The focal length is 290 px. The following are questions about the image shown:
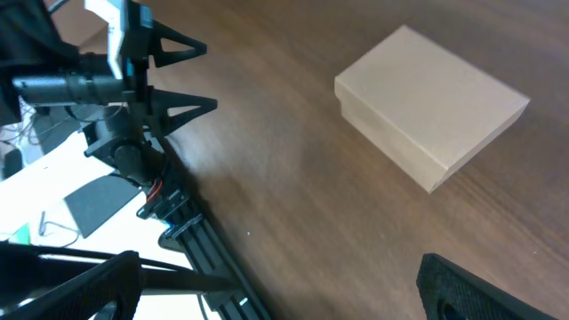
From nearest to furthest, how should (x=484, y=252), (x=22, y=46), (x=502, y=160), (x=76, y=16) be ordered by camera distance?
1. (x=22, y=46)
2. (x=484, y=252)
3. (x=502, y=160)
4. (x=76, y=16)

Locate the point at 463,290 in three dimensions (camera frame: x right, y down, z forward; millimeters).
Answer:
(46, 33, 72)

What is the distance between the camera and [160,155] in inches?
20.48

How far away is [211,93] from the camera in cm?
60.9

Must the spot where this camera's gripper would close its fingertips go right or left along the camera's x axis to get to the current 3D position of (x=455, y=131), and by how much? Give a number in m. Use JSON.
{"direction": "right", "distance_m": 0.208}

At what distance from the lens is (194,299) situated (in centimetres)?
44.0

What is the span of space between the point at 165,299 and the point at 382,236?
347 mm

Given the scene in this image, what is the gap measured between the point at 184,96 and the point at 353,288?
333 millimetres

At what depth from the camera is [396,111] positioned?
0.373 meters

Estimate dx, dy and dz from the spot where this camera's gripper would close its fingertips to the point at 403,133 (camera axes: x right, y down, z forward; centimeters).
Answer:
(15.2, -6.7, 26.6)

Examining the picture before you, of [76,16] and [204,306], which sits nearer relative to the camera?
[204,306]

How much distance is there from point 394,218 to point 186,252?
0.323 meters

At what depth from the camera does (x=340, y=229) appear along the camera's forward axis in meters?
0.431

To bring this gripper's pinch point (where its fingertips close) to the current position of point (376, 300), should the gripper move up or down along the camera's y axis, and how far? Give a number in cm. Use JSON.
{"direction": "down", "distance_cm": 15.3}

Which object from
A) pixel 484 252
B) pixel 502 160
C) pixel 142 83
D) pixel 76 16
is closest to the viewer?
pixel 142 83

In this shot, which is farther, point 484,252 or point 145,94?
point 484,252

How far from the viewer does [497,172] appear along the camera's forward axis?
40.9 centimetres

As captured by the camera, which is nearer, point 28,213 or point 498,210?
point 498,210

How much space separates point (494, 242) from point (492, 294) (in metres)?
0.394

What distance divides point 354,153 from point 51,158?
1.495 feet

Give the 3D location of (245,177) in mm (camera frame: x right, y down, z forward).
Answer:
(-63, 32, 507)

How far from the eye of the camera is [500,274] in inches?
14.18

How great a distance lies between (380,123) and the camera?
0.388 meters

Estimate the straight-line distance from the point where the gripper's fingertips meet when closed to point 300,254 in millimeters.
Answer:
354

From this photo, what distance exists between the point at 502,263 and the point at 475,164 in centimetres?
13.9

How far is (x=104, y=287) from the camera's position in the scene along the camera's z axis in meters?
0.075

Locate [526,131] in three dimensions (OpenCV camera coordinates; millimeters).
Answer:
(362, -42, 422)
